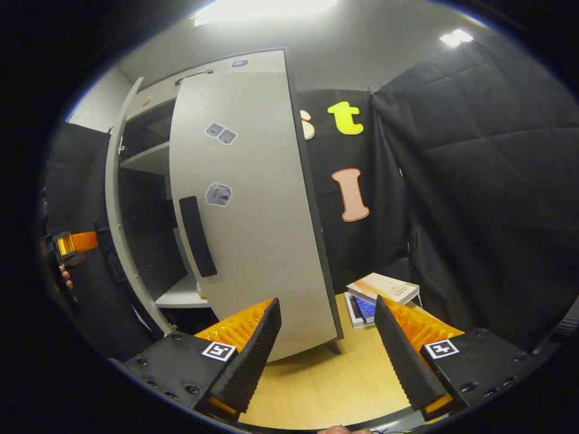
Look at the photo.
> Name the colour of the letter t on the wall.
yellow-green
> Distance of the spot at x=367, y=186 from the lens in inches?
39.6
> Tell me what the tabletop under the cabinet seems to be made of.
light wood
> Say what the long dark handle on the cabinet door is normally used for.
opening and closing the door
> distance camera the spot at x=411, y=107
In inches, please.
27.4
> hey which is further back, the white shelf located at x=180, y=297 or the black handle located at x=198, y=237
white shelf
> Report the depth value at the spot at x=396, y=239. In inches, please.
38.6
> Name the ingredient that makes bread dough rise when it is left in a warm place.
yeast
